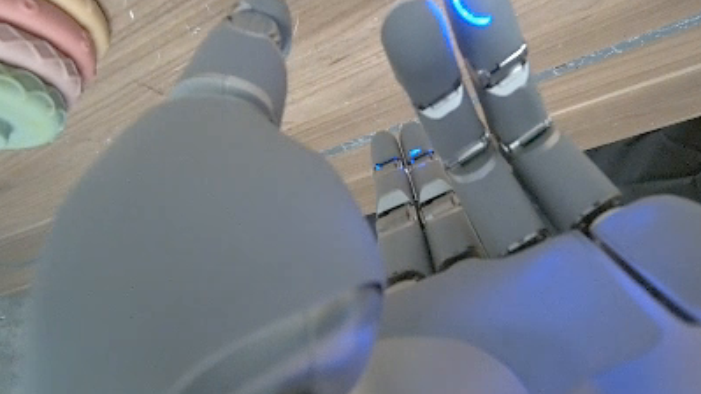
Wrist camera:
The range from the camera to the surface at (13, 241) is 0.604 meters.
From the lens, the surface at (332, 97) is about 0.356 meters away.
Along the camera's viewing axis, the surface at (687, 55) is 0.342 meters out.
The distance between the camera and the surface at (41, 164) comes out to 0.414 meters.
